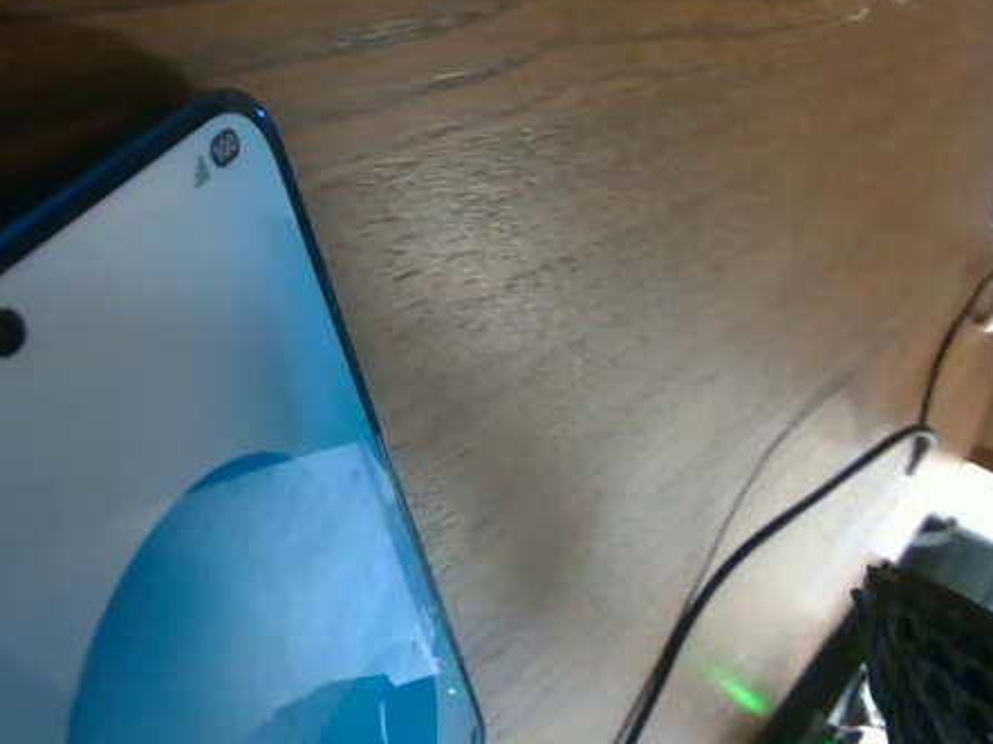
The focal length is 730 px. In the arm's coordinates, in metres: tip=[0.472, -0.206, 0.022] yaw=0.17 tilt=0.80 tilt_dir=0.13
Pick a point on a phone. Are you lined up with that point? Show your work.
Phone: pixel (124, 568)
Going straight down, the gripper lands at: (371, 477)
Error right in the image ≈ -0.038 m
Error up in the image ≈ 0.019 m (measured in the arm's xy plane; from this camera angle, the point appears below the landing spot)
Image right, in the arm's axes = (cos(yaw), sin(yaw)) = (cos(0.17), sin(0.17)) = (0.986, 0.169)
Image up, in the arm's axes = (-sin(yaw), cos(yaw)) = (-0.169, 0.986)
Move = error right · image right + error up · image up = -0.038 · (0.986, 0.169) + 0.019 · (-0.169, 0.986) = (-0.041, 0.012) m
New position = tip + move = (0.472, -0.206) + (-0.041, 0.012) = (0.431, -0.194) m
Length of the move = √((-0.041)² + 0.012²) = 0.043 m
Lined up (within 0.02 m)? 0.043 ≥ 0.02, so no
